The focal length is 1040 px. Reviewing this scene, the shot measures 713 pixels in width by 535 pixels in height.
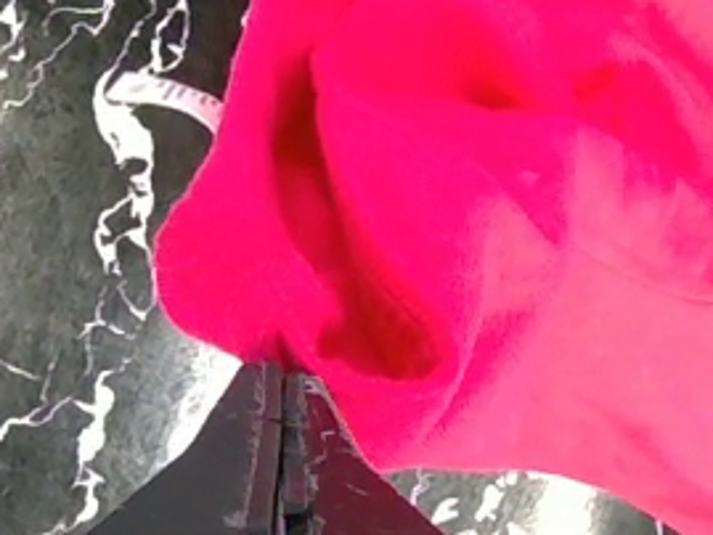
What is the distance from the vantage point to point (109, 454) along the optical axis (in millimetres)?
377

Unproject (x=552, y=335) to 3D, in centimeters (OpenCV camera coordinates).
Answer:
(6.6, 2.3, 35.3)

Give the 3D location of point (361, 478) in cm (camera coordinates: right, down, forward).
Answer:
(0.0, 2.2, 11.0)

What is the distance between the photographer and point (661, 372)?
37.2 centimetres

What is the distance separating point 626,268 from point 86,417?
0.200 meters

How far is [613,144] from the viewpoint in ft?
1.173

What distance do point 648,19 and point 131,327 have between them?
215 mm

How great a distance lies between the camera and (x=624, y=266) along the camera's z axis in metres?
0.360

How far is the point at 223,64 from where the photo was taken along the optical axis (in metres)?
0.368

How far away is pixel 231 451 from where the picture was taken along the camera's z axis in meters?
0.110

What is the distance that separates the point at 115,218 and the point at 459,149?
131mm

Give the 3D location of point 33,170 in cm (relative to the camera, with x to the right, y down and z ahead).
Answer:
(-11.4, -3.4, 35.8)

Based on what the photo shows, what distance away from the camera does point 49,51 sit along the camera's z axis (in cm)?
35.4

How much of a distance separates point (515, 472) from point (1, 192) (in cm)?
22.3

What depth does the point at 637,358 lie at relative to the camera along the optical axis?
1.207ft

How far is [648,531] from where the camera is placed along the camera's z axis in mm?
427

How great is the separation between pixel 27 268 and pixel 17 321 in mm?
20
